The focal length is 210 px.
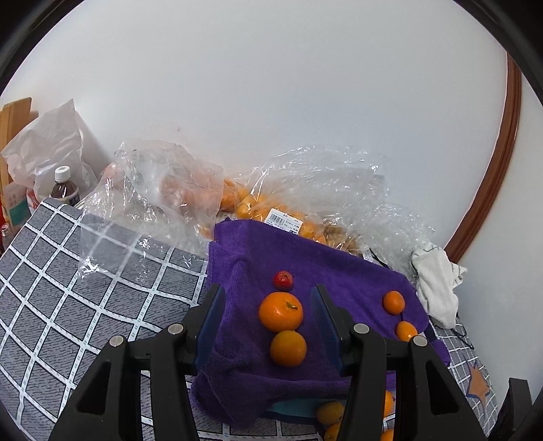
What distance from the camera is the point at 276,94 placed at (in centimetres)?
32.0

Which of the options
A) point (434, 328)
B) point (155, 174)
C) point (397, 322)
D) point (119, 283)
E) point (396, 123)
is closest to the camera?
point (119, 283)

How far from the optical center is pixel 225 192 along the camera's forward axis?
1.141 feet

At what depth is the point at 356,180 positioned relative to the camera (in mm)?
398

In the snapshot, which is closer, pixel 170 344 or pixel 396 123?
pixel 170 344

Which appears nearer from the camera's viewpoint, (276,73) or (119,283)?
(119,283)

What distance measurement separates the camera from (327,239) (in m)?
0.38

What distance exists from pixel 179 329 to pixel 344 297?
25.6 centimetres

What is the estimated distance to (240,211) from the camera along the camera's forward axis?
0.34m

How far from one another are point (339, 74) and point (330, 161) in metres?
0.19

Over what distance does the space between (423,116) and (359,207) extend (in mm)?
292

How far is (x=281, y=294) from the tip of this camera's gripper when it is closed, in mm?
66

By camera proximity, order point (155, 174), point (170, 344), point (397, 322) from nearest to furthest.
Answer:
point (170, 344) < point (155, 174) < point (397, 322)

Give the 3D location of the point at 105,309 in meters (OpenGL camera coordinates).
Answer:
(-0.145, -0.065, -0.134)

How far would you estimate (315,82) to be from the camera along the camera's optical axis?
0.31 m

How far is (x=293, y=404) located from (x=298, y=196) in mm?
324

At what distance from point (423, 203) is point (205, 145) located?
561 mm

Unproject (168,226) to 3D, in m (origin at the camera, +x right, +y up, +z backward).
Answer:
(-0.117, 0.011, -0.226)

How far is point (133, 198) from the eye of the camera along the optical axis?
0.21 metres

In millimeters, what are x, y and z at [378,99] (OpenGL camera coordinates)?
(229, 282, -319)

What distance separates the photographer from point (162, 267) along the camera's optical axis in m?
0.20

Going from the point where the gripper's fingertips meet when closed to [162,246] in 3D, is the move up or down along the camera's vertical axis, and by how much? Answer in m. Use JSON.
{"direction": "up", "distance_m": 0.023}

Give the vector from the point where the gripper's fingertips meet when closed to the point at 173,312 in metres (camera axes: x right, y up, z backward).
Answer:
(-0.085, -0.034, -0.033)

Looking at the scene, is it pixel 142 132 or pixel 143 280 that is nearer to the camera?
pixel 143 280

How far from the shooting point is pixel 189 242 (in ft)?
0.76

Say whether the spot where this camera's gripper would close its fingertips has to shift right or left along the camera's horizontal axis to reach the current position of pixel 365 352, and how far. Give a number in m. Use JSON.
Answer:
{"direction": "right", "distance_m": 0.036}

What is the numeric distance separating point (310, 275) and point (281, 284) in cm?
6.7
